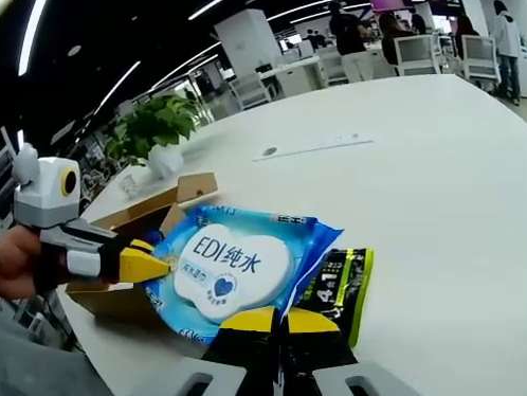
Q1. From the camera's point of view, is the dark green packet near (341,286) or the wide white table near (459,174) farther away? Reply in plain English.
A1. Of the wide white table near (459,174) and the dark green packet near (341,286), the one farther from the camera is the wide white table.

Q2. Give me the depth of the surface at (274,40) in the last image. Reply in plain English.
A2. Seen from the camera, the surface at (274,40) in the last image lies at a depth of 477.6 centimeters.

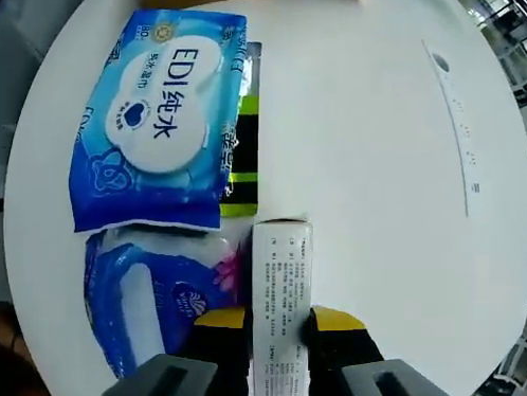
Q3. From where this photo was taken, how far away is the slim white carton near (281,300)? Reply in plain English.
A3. The camera sees the slim white carton near (281,300) at a depth of 9.0 centimeters.

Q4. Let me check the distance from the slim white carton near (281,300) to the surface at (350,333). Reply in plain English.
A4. In the real scene, the slim white carton near (281,300) and the surface at (350,333) are separated by 3.3 centimeters, point to point.

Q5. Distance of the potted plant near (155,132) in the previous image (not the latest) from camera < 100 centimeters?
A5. Yep

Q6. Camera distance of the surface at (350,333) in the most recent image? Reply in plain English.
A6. Along the camera's viewing axis, the surface at (350,333) in the most recent image is 7.2 centimeters out.

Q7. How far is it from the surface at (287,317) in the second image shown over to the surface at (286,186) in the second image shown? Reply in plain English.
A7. Straight-line distance, the surface at (287,317) in the second image shown to the surface at (286,186) in the second image shown: 9.9 centimeters.

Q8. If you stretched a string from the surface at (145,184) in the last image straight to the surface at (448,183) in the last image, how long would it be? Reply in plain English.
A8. Straight-line distance, the surface at (145,184) in the last image to the surface at (448,183) in the last image: 29.3 centimeters.

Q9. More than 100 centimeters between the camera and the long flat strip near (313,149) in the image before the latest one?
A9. Nope

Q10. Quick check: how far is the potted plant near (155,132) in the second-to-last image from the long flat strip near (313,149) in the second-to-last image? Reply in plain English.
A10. A straight line from the potted plant near (155,132) in the second-to-last image to the long flat strip near (313,149) in the second-to-last image would be 53.5 centimeters long.

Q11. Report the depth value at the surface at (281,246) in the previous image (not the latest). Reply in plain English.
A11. From where the picture was taken, the surface at (281,246) in the previous image (not the latest) is about 14.3 centimeters away.

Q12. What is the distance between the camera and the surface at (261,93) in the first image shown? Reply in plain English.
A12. The distance between the camera and the surface at (261,93) in the first image shown comes out to 313.6 centimeters.

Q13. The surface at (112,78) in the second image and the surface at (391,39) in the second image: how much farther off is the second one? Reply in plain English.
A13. The additional distance from the camera to the surface at (391,39) in the second image, beyond the surface at (112,78) in the second image, is 9.3 centimeters.

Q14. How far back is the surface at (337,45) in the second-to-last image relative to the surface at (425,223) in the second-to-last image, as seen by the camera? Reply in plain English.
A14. The surface at (337,45) in the second-to-last image sits deeper in the scene than the surface at (425,223) in the second-to-last image, by 199.6 centimeters.

